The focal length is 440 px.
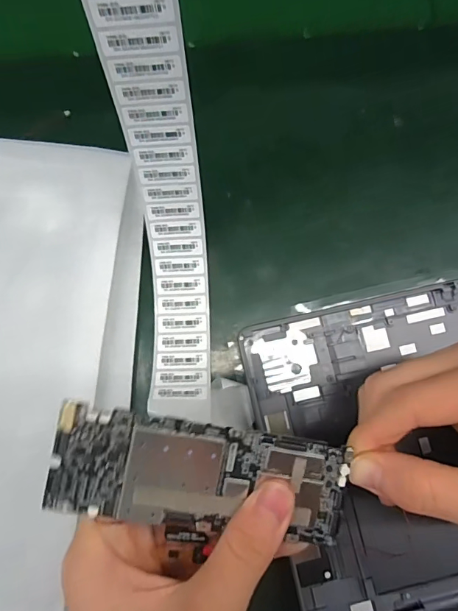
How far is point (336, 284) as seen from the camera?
0.906 feet

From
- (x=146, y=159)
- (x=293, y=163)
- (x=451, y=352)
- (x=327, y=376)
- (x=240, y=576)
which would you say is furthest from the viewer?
(x=293, y=163)

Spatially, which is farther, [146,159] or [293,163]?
[293,163]

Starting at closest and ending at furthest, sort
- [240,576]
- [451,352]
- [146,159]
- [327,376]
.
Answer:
[240,576]
[451,352]
[146,159]
[327,376]

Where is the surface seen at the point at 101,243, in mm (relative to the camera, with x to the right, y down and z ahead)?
(-79, -39, 273)

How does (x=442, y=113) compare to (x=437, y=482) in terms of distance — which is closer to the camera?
(x=437, y=482)

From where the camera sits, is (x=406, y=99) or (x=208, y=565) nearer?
(x=208, y=565)

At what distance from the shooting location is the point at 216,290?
277 mm

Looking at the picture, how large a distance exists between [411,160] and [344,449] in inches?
7.76

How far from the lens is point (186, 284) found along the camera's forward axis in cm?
27.6

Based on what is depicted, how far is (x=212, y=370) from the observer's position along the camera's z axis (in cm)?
26.4

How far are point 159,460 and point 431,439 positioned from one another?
0.16 m

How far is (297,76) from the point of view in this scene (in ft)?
0.98

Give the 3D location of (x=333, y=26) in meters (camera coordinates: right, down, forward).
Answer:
(0.075, -0.201, 0.318)

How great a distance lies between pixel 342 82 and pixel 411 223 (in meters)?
0.11

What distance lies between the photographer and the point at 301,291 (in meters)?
0.28

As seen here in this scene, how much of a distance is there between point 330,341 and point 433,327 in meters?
0.06

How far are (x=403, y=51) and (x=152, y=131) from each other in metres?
0.21

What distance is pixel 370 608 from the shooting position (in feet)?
0.77

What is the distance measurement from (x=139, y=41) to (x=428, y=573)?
0.29 m

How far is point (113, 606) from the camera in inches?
6.68

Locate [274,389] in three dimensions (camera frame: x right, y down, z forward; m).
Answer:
(0.026, 0.048, 0.255)

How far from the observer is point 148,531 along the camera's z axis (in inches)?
7.48
